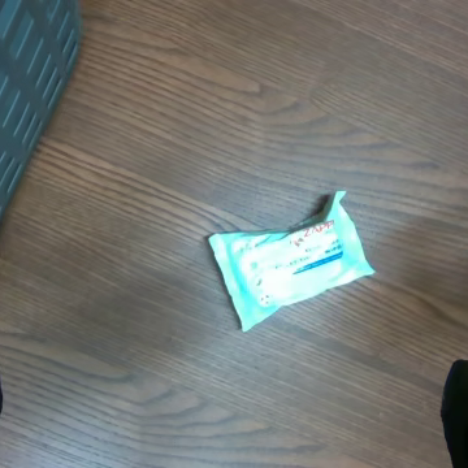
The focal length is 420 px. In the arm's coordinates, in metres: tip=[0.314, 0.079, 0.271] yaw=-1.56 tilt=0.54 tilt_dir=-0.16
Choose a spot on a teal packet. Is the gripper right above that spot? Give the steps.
Teal packet: at (281, 265)
Where the gripper would land: (181, 297)
Error right in the image ≈ 0.081 m
Error up in the image ≈ 0.028 m
Image right, in the arm's axes = (cos(yaw), sin(yaw)) = (cos(-1.56), sin(-1.56)) = (0.011, -1.000)
Image up, in the arm's axes = (-sin(yaw), cos(yaw)) = (1.000, 0.011)
Move = error right × image right + error up × image up = 0.081 × (0.011, -1.000) + 0.028 × (1.000, 0.011) = (0.029, -0.081) m
Target = tip + move = (0.314, 0.079) + (0.029, -0.081) = (0.343, -0.002) m
Length of the move = √(0.029² + (-0.081)²) = 0.086 m
Lined up (within 0.02 m)? 0.086 ≥ 0.02, so no
